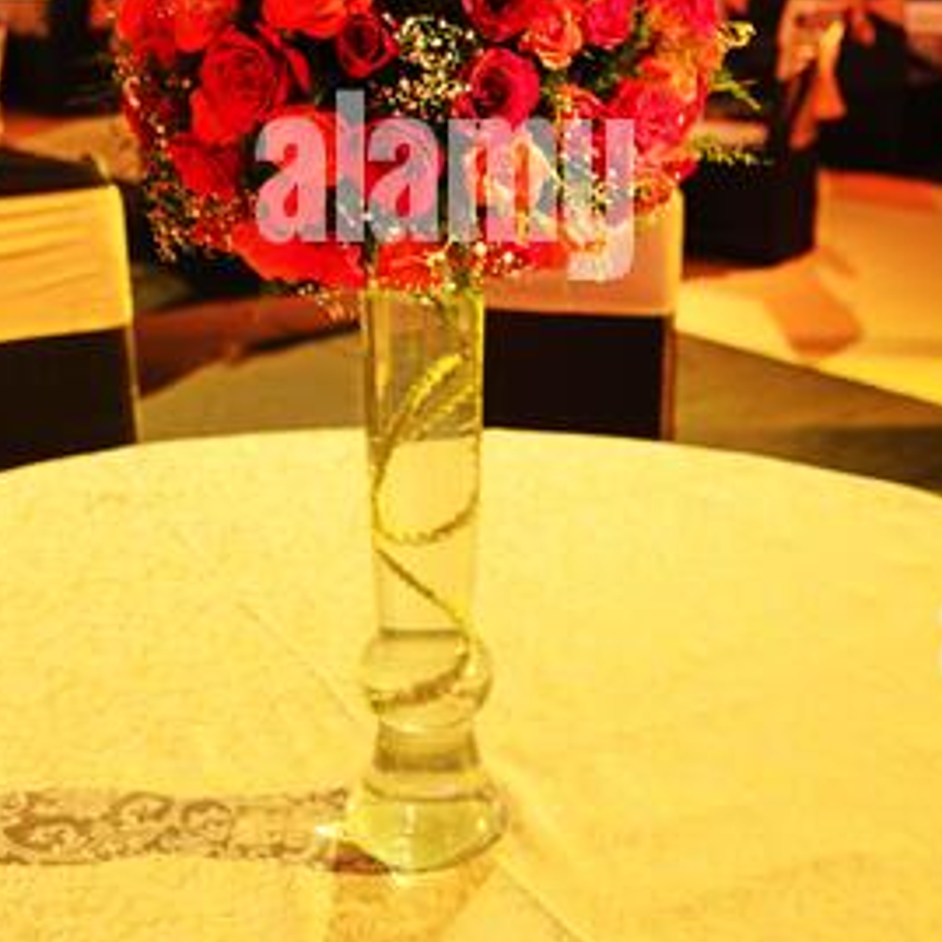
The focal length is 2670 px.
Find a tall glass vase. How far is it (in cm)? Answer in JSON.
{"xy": [425, 583], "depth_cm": 184.8}
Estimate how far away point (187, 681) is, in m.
2.10
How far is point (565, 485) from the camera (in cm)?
255.8
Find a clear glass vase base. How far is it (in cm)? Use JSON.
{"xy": [421, 828], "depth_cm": 183.2}
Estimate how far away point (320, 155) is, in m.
1.74
